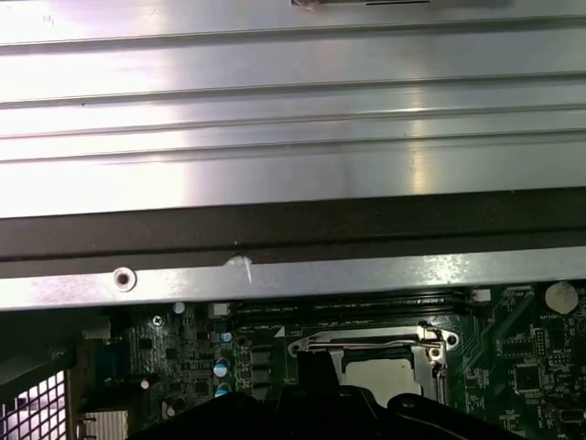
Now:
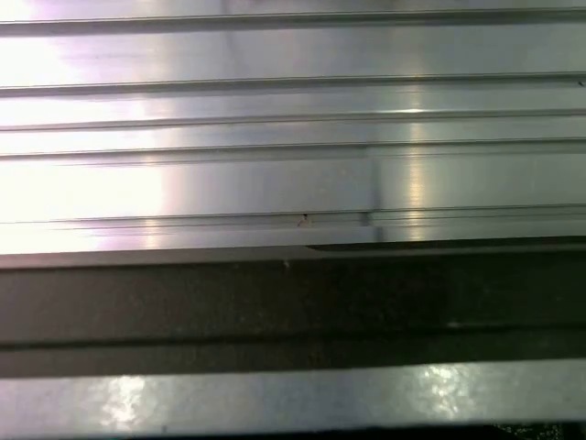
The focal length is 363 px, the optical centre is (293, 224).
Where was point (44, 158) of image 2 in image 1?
[137, 155]
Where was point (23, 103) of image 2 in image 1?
[119, 108]
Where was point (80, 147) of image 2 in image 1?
[169, 145]
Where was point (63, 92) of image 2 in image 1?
[153, 97]
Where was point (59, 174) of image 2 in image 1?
[150, 169]
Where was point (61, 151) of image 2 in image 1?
[153, 149]
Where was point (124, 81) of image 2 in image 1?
[206, 86]
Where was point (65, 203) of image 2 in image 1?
[156, 194]
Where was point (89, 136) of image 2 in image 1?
[177, 135]
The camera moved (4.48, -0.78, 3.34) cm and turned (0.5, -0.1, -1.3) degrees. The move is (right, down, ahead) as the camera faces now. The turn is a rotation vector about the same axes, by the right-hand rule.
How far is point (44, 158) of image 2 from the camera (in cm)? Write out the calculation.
Match in image 1: (137, 155)
Lens distortion: small
Without the rotation = (137, 155) rotated by (-0.5, 0.1, 1.3) degrees = (140, 155)
Disparity in x = 140 - 44 = 96 px
Pixels from centre = 140 - 293 = -153 px
Depth = (focal length · move right - pixels from centre · move ahead) / disparity = (363 · 4.48 - (-153) · 3.34) / 96 = (1626.24 - (-511.02)) / 96 = 2137.26 / 96 = 22.3 cm
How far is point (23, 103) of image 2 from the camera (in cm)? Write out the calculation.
Match in image 1: (119, 108)
Lens distortion: small
Without the rotation = (119, 108) rotated by (-0.5, 0.1, 1.3) degrees = (123, 108)
Disparity in x = 123 - 23 = 100 px
Pixels from centre = 123 - 293 = -170 px
Depth = (focal length · move right - pixels from centre · move ahead) / disparity = (363 · 4.48 - (-170) · 3.34) / 100 = (1626.24 - (-567.8)) / 100 = 2194.04 / 100 = 21.9 cm
